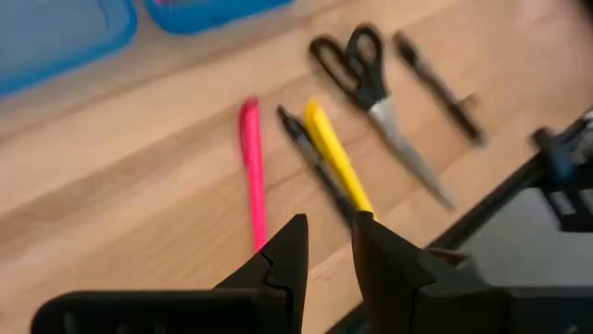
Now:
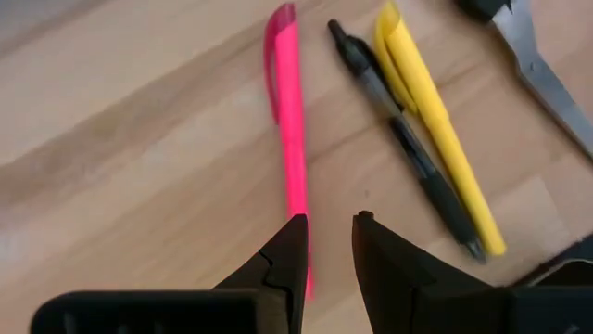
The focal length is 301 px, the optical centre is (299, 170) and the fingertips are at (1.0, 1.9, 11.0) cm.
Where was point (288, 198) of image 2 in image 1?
[252, 214]
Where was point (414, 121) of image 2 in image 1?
[330, 166]
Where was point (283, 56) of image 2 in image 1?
[250, 125]
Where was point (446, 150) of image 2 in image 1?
[349, 183]
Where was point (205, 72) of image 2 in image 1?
[198, 134]
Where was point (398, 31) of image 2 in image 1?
[319, 114]
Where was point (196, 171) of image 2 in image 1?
[190, 196]
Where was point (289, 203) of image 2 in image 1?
[253, 218]
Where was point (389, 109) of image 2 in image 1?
[315, 159]
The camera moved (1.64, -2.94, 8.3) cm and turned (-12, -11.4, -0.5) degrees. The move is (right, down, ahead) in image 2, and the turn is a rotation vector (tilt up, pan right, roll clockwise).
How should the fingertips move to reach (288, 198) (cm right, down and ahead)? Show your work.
In image 1: (252, 214)
Lens distortion: small
Without the rotation = (252, 214) rotated by (12, 11.4, 0.5) degrees = (313, 150)
Disparity in y = 150 - 198 = -48 px
Pixels from centre = 150 - 170 = -20 px
Depth = (focal length · move down - pixels from centre · move ahead) / disparity = (301 · (-2.94) - (-20) · 8.3) / (-48) = (-884.94 - (-166)) / (-48) = -718.94 / (-48) = 15.0 cm
Right of the camera = (x - centre x) · depth / focal length = (288 - 299) · 15.0 / 301 = -0.5 cm
Down from the camera = (y - centre y) · depth / focal length = (198 - 170) · 15.0 / 301 = 1.4 cm
Offset = (right, down, depth) - fingertips = (-0.5, 1.4, 15.0) - (1.0, 1.9, 11.0) = (-1.5, -0.5, 4.0) cm
Would closing now pinch that exact spot? no
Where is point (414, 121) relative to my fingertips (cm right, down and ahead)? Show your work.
In image 1: (330, 166)
Lens distortion: small
Without the rotation = (330, 166) rotated by (12, 11.4, 0.5) degrees = (395, 101)
Disparity in y = 101 - 121 = -20 px
Pixels from centre = 101 - 170 = -69 px
Depth = (focal length · move down - pixels from centre · move ahead) / disparity = (301 · (-2.94) - (-69) · 8.3) / (-20) = (-884.94 - (-572.7)) / (-20) = -312.24 / (-20) = 15.6 cm
Right of the camera = (x - centre x) · depth / focal length = (414 - 299) · 15.6 / 301 = 6.0 cm
Down from the camera = (y - centre y) · depth / focal length = (121 - 170) · 15.6 / 301 = -2.5 cm
Offset = (right, down, depth) - fingertips = (6.0, -2.5, 15.6) - (1.0, 1.9, 11.0) = (5.0, -4.4, 4.6) cm
Would closing now pinch that exact spot? no
